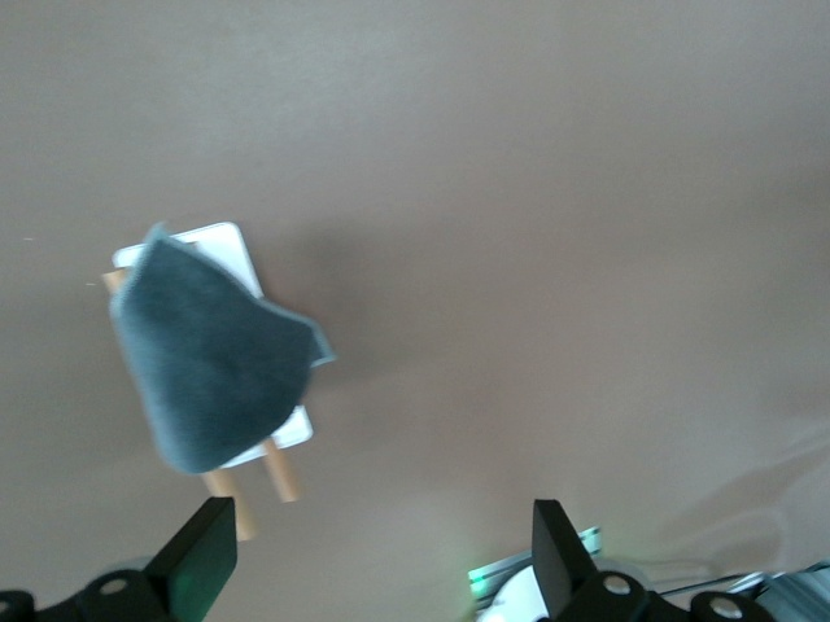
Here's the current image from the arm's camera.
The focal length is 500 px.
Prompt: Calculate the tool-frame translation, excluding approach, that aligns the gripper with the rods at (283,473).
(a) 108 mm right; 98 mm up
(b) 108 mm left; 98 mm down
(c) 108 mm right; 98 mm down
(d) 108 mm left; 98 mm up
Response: (b)

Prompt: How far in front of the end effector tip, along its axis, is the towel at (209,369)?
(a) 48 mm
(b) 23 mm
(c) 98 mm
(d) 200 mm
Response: (d)

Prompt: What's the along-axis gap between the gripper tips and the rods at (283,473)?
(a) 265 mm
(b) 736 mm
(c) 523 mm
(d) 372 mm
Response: (a)

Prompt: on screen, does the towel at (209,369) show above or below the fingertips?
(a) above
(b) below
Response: (a)

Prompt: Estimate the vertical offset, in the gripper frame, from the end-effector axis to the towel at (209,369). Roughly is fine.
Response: 6 mm up.

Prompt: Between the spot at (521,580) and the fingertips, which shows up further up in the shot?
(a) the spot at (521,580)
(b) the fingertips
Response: (b)

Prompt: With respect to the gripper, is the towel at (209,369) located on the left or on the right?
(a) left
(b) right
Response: (a)

